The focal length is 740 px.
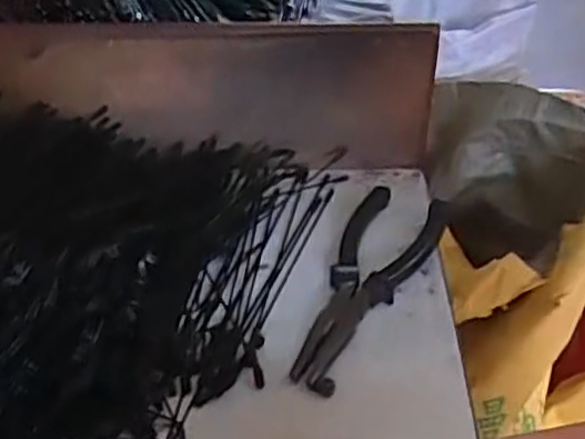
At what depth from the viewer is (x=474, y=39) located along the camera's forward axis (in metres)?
1.619

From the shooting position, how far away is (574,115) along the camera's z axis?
735mm

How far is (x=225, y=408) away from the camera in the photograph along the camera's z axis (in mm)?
407

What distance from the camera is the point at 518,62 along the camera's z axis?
174.4cm

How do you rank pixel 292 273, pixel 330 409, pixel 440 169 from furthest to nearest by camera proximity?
pixel 440 169
pixel 292 273
pixel 330 409

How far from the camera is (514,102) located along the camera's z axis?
0.775 meters

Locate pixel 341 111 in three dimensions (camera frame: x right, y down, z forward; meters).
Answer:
(0.037, -0.082, 0.562)

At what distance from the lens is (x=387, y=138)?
58.2 centimetres

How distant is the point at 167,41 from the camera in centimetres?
55.0

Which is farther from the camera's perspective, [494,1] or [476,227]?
[494,1]

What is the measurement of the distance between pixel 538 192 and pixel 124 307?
52.7 cm

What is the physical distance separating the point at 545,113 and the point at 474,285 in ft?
0.679

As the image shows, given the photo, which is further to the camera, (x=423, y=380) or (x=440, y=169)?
(x=440, y=169)

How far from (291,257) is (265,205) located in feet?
0.167

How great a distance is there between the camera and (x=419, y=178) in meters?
0.599

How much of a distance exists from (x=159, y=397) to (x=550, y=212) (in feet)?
1.763

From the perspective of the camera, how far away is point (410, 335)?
0.449 metres

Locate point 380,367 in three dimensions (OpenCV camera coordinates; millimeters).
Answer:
(50, 84, 424)

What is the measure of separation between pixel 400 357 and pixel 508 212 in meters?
0.444

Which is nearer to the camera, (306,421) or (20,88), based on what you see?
(306,421)

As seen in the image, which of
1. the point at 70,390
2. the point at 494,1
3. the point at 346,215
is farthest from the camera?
the point at 494,1

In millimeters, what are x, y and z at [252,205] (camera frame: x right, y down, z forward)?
(-29, -10, 533)

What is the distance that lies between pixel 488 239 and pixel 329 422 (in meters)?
0.504
